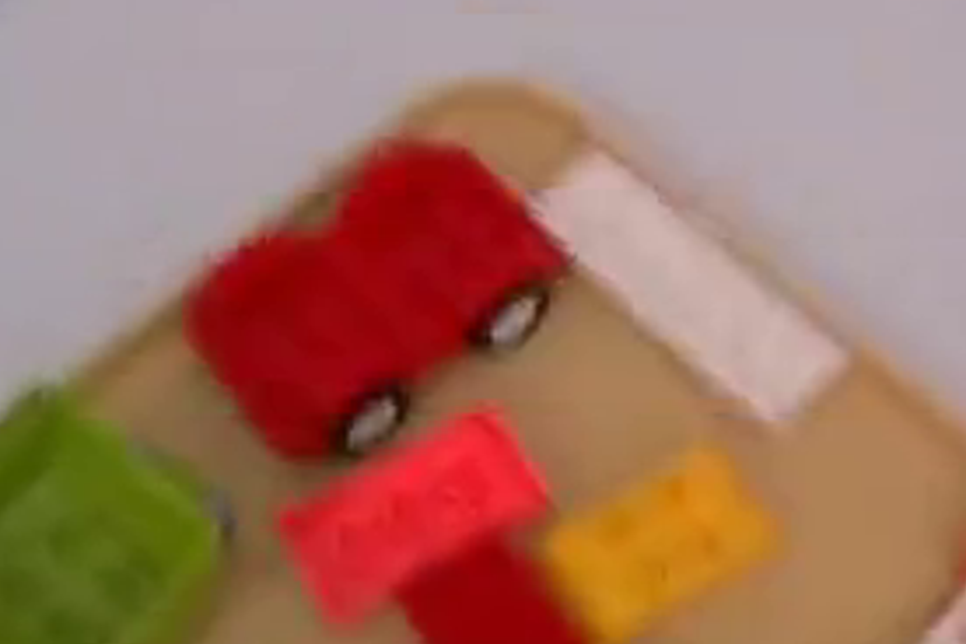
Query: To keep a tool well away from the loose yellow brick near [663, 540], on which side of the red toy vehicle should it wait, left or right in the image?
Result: left
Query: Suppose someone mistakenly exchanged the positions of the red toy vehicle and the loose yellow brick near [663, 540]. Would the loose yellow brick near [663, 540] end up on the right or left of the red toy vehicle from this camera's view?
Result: left
